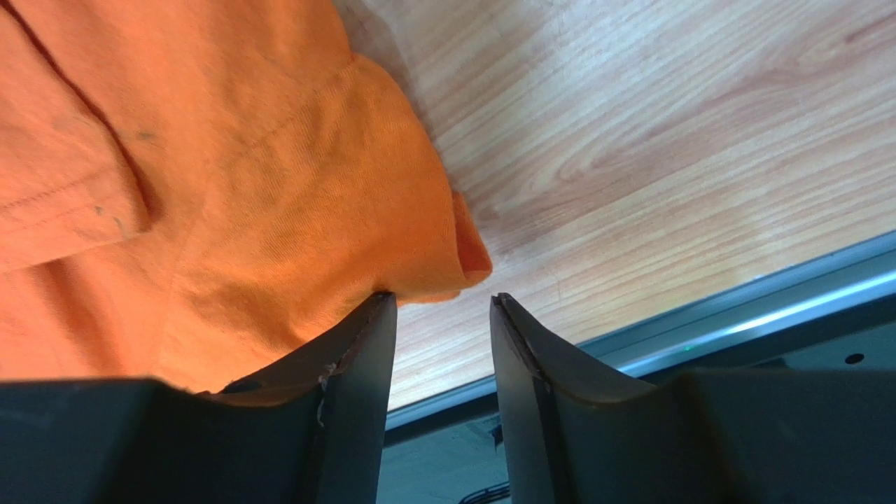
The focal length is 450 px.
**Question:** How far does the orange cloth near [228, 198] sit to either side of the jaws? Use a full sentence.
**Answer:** The horizontal offset in the image from the tool tip to the orange cloth near [228, 198] is 59 mm to the left.

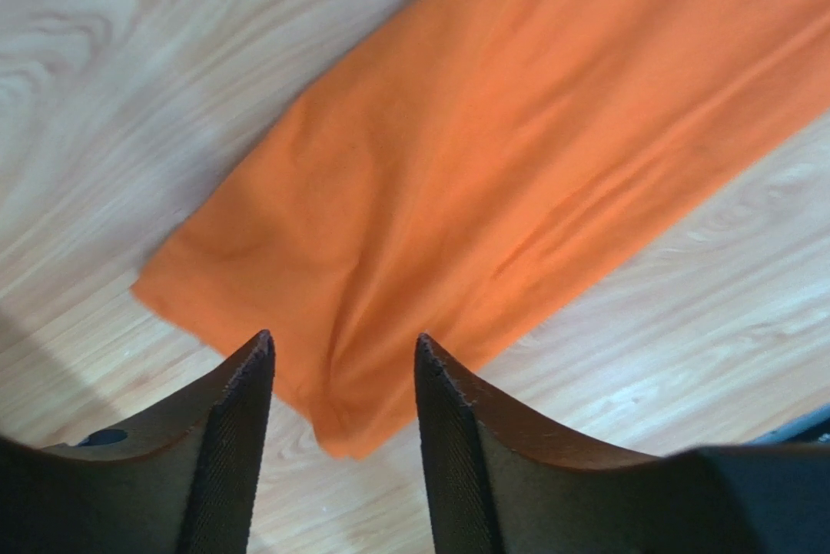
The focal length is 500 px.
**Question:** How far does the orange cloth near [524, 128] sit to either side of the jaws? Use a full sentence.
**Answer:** The horizontal offset in the image from the tool tip to the orange cloth near [524, 128] is 77 mm to the right.

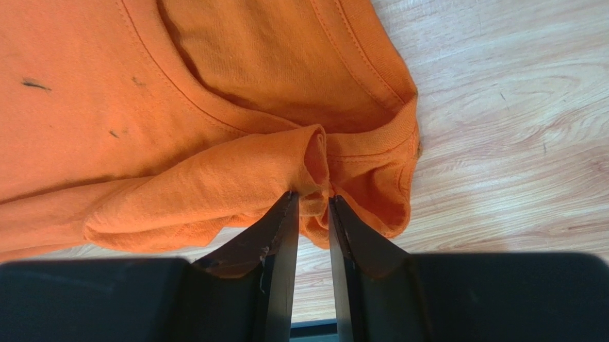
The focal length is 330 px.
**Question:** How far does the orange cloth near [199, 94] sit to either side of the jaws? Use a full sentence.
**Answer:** The horizontal offset in the image from the tool tip to the orange cloth near [199, 94] is 58 mm to the left.

